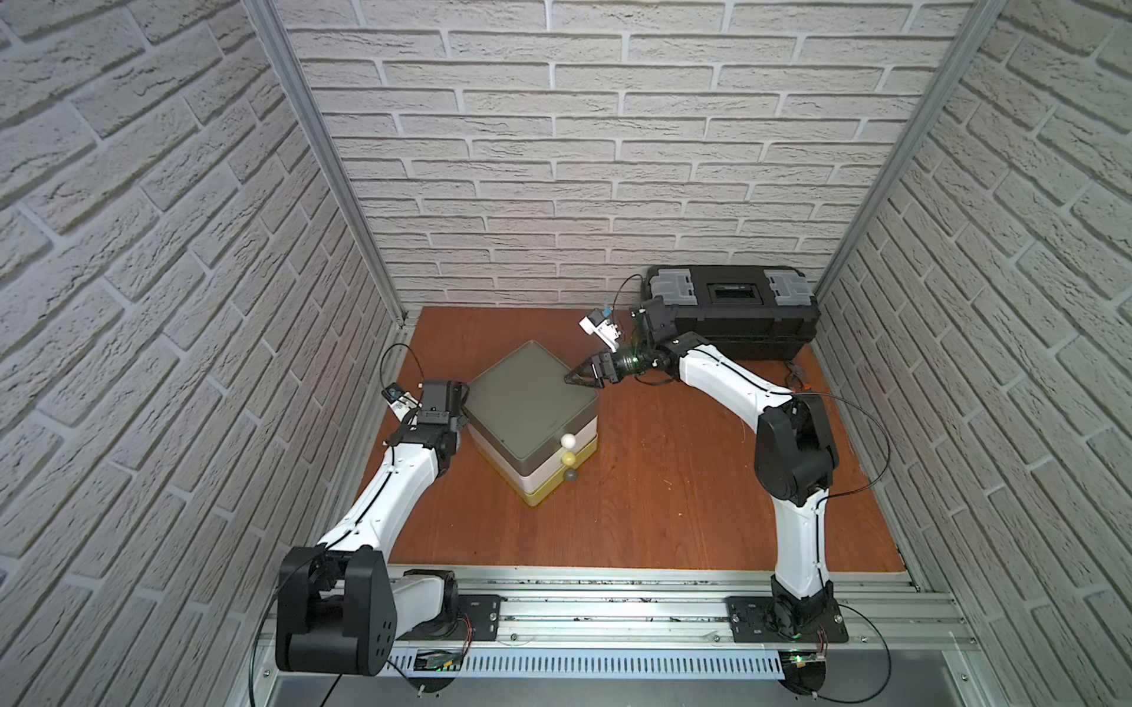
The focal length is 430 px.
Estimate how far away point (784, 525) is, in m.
0.612
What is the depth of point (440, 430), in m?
0.619
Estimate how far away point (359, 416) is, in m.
1.072
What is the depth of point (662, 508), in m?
0.889
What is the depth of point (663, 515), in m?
0.890
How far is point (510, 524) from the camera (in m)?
0.861
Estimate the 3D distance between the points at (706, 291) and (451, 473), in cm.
73.0
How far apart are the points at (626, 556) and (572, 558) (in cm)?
10.5
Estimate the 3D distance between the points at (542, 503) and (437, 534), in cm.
21.5
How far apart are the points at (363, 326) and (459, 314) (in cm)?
25.9
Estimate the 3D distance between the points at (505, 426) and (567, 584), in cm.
33.7
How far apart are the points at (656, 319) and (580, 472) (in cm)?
38.5
